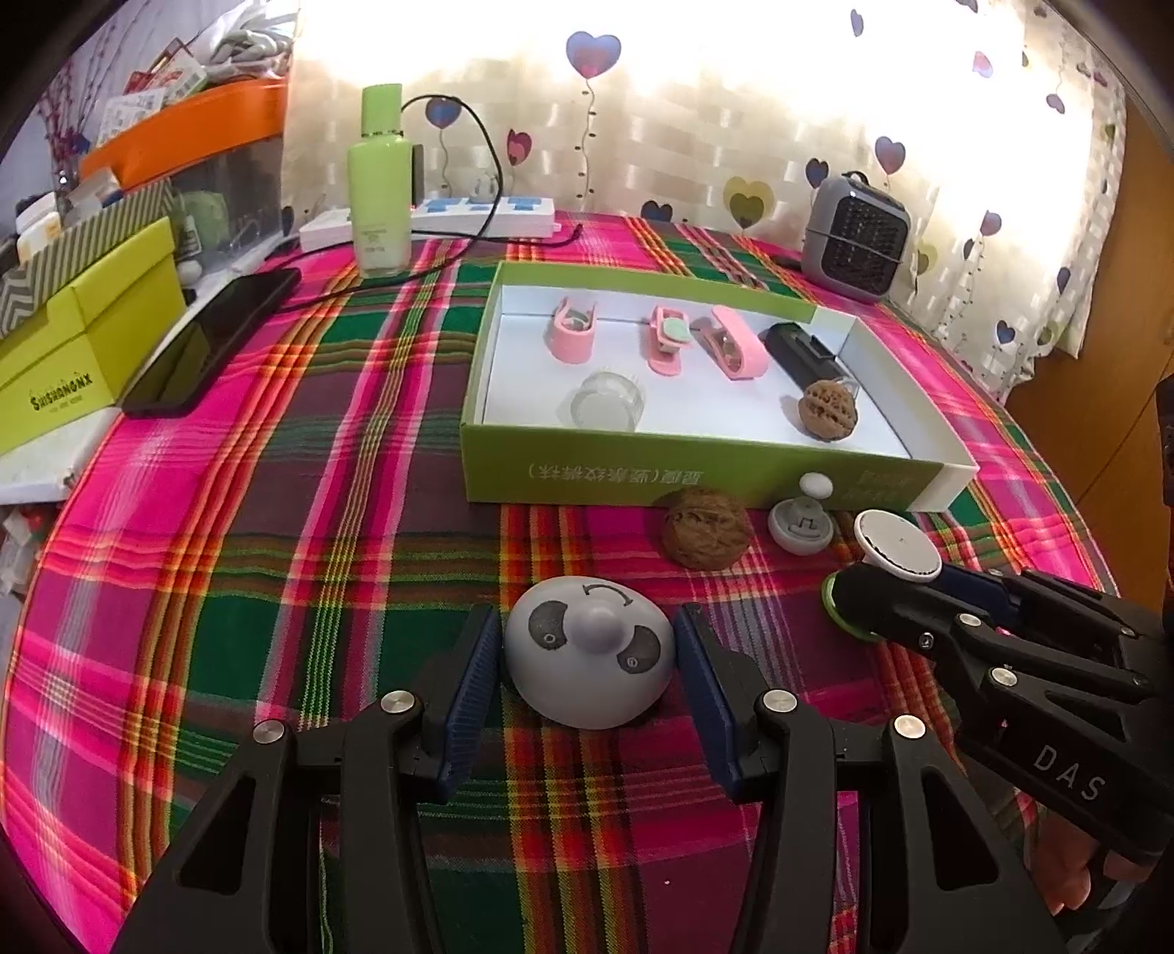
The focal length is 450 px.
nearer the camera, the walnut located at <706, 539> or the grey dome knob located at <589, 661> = grey dome knob
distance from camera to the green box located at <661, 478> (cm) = 15.2
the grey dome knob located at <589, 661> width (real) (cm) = 4.6
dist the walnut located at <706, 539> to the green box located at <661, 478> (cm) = 2.7
